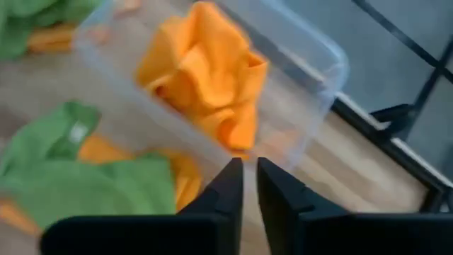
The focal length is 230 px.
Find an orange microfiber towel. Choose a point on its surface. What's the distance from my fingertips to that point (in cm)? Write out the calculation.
Where the fingertips would meet: at (253, 167), depth ≈ 10.9 cm
Orange microfiber towel: at (202, 71), depth ≈ 28.4 cm
Forward = object depth - fingertip depth = 28.4 - 10.9 = 17.5 cm
Right of the fingertips ≈ -4.6 cm
Down from the fingertips ≈ -8.9 cm
Distance = √(forward² + right² + down²) = √(17.5² + (-4.6)² + (-8.9)²) = 20.2 cm
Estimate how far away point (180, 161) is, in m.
0.35
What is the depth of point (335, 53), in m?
0.27
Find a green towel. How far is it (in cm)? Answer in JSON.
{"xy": [61, 188], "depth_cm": 29.3}
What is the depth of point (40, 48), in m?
0.35
